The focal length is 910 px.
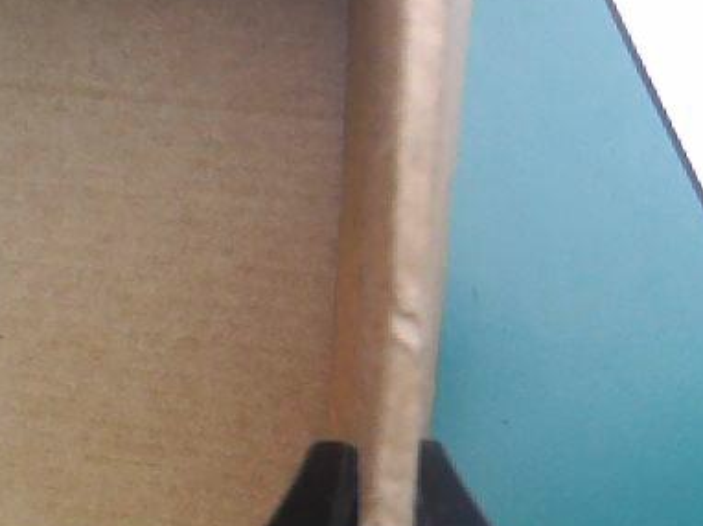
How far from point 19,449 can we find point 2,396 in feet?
0.037

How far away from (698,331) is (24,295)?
0.176 meters

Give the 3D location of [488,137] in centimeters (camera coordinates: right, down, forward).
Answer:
(3.8, -3.5, 25.1)

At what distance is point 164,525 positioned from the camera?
18.4 centimetres

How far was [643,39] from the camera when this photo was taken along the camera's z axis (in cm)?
25.2

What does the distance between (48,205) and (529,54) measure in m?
0.138

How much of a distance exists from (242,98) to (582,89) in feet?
0.380

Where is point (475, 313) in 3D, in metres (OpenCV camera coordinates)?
(0.035, 0.014, 0.252)

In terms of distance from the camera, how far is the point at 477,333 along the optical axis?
0.828 feet

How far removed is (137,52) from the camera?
0.175 meters

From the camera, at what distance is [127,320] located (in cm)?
18.0

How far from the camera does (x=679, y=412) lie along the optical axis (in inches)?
9.91

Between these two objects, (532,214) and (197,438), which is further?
(532,214)

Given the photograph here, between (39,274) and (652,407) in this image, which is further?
(652,407)

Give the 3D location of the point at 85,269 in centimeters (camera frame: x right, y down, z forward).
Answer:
(-5.2, 0.1, 18.0)

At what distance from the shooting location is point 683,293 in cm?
25.2

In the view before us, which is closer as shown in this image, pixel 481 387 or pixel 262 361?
pixel 262 361

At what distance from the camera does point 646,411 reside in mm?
252

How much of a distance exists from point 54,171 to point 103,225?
1.4 centimetres

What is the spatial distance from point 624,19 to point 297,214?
0.425 feet

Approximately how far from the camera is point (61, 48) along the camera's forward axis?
17.7 centimetres
